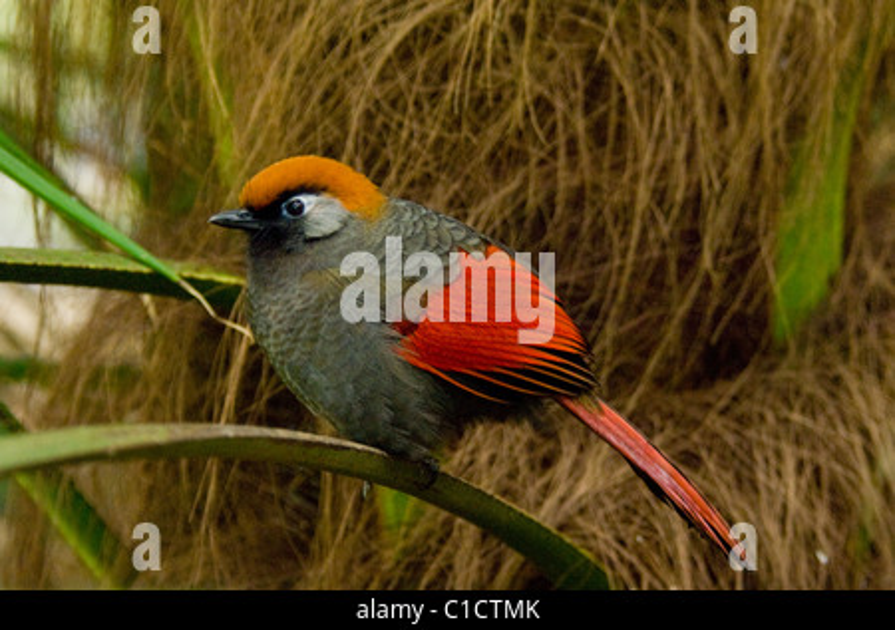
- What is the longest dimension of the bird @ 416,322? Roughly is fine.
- 0.23 m
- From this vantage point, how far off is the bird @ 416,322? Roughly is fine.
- 0.58 m
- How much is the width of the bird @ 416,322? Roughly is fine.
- 0.09 m
